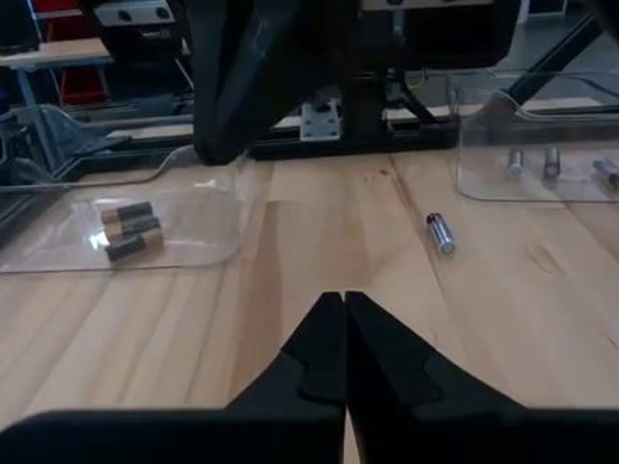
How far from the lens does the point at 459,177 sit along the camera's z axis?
455mm

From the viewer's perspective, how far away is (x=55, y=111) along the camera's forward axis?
0.503m

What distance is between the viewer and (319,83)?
0.613 feet

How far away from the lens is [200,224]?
37.5 cm

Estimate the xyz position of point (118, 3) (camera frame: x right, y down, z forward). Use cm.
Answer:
(-8.3, -10.0, 19.5)

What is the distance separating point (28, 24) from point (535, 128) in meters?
3.844

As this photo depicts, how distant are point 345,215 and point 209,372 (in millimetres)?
211

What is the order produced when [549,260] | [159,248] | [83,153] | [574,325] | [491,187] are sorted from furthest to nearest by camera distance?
[83,153] > [491,187] > [159,248] > [549,260] > [574,325]

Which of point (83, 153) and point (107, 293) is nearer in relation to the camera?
point (107, 293)

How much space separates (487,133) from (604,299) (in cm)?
18.9

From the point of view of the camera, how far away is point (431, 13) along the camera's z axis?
179 mm

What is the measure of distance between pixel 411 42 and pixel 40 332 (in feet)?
0.985

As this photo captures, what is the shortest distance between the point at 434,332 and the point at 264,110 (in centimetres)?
19.2

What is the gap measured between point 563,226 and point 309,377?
15.28 inches

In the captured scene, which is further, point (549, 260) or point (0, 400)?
point (549, 260)

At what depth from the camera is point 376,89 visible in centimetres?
53.9

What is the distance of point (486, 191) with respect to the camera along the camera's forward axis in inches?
17.77

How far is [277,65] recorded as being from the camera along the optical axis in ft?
0.514

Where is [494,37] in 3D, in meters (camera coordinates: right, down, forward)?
(0.072, -0.076, 0.178)

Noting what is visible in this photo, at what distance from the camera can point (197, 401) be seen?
0.824ft

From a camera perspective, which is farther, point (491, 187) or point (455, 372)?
point (491, 187)

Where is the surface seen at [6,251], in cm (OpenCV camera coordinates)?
(-25.8, 1.7, 37.6)

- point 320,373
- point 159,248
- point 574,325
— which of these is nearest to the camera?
point 320,373
